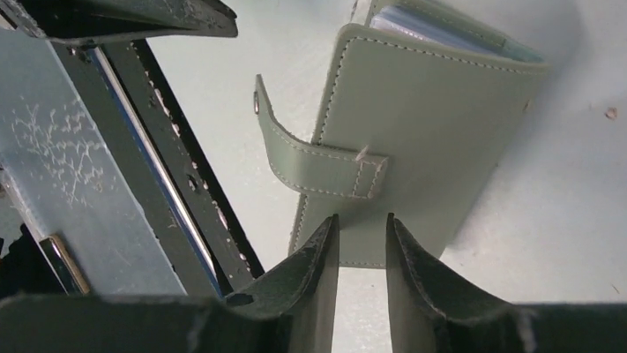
<question>How much more must the gripper move forward for its fingers to be level with the grey-green wallet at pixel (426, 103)? I need it in millimetres. Use a full sentence.</question>
<answer>The forward distance from the fingertips along the gripper's pointing direction to the grey-green wallet is 13 mm.</answer>
<question>Which way should I jog the tool to line it up with the grey-green wallet, left or right? Use a full sentence.</question>
<answer>Horizontally, the grey-green wallet is offset from the gripper to the right.</answer>
